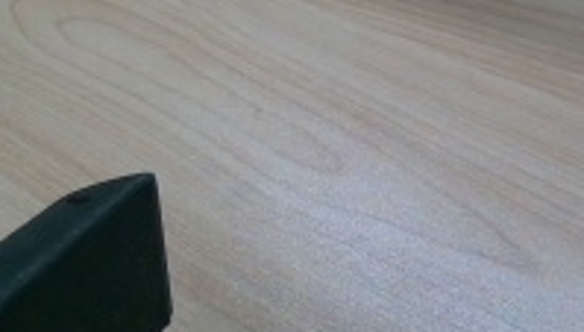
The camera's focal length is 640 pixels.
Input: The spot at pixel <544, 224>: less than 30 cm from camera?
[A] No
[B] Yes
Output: [B]
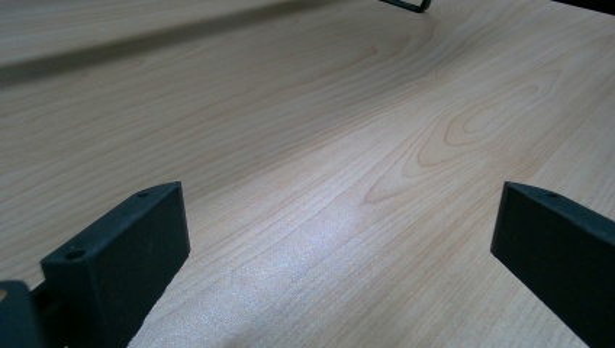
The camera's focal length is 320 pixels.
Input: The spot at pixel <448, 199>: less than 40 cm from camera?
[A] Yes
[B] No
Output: [A]
